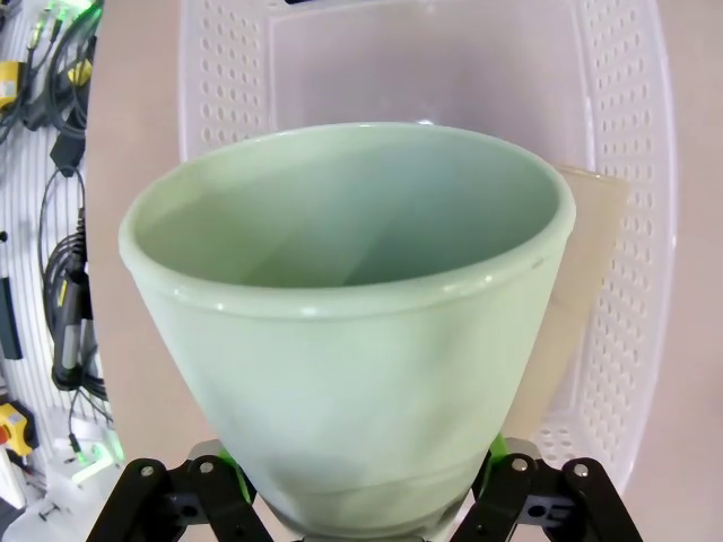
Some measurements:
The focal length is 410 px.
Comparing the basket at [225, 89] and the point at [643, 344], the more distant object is the basket at [225, 89].
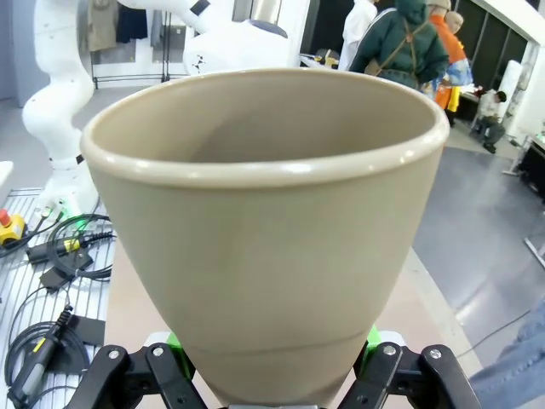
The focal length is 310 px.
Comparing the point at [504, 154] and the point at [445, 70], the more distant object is the point at [504, 154].
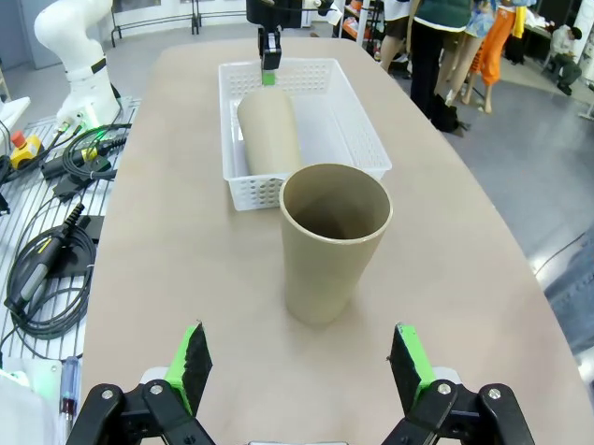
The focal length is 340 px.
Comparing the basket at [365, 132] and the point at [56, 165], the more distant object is the point at [56, 165].
